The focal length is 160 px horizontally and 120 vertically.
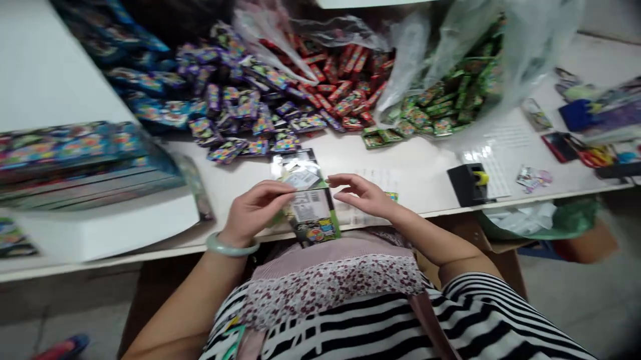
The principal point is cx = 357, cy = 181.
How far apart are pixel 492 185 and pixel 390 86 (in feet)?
1.551

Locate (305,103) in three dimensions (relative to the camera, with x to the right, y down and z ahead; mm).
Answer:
(-138, -273, 424)

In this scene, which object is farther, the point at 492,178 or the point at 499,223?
the point at 499,223

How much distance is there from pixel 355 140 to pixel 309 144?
0.405 ft

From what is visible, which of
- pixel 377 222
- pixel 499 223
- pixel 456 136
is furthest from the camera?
pixel 499 223

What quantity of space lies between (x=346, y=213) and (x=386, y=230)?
5.55 inches

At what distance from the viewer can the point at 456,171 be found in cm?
46.5

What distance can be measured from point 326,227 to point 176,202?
27.9 cm

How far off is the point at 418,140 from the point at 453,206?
277 millimetres

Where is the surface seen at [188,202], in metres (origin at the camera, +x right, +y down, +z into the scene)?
(-0.312, 0.050, 0.297)

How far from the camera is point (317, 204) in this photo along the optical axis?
279 mm

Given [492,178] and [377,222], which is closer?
[377,222]

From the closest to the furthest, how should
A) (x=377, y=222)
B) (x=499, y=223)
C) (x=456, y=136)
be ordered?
(x=377, y=222), (x=456, y=136), (x=499, y=223)

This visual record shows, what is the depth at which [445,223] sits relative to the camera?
28.88 inches

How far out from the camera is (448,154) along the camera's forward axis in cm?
50.7

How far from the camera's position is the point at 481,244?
1.873 feet

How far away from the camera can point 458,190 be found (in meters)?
0.458

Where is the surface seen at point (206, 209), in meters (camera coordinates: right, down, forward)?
(-0.306, 0.074, 0.326)

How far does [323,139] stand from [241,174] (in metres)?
0.228

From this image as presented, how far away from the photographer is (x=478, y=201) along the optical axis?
1.386 ft

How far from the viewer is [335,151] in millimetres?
430

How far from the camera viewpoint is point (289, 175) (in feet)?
1.256
